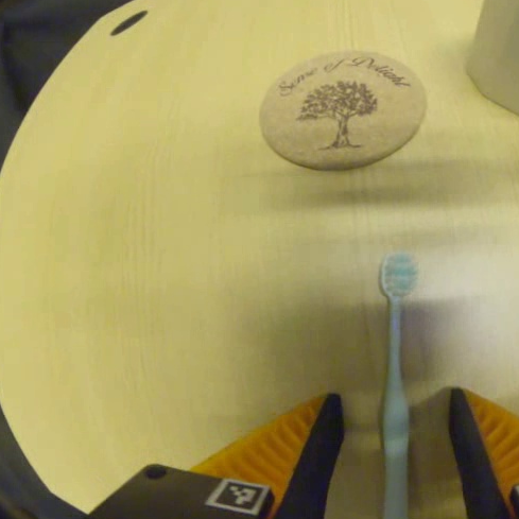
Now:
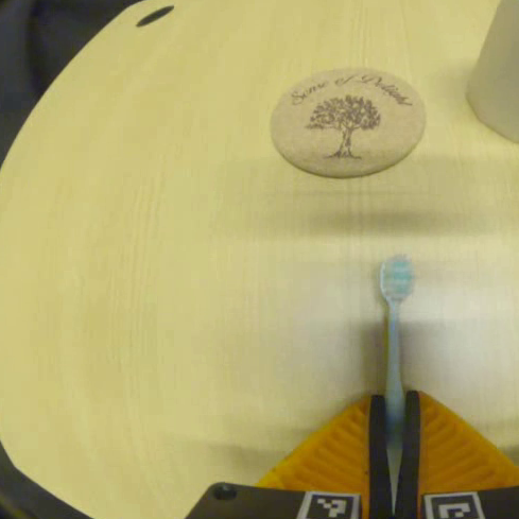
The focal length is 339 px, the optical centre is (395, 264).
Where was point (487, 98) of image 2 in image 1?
[490, 72]
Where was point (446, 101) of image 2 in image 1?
[446, 78]
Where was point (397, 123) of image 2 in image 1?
[396, 106]
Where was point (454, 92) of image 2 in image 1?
[454, 69]
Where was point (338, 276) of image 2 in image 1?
[347, 271]
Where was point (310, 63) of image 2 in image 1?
[297, 50]
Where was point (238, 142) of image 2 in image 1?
[229, 139]
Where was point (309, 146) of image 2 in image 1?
[303, 138]
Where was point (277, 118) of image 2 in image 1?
[266, 111]
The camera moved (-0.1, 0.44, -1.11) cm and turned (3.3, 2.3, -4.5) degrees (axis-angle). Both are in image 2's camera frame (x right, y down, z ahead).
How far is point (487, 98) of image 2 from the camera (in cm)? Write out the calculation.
In image 1: (490, 72)
Lens distortion: too large to triangulate
Estimated depth ≈ 19.2 cm
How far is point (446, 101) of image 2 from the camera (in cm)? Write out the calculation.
In image 1: (446, 78)
Lens distortion: too large to triangulate
Estimated depth ≈ 21.5 cm
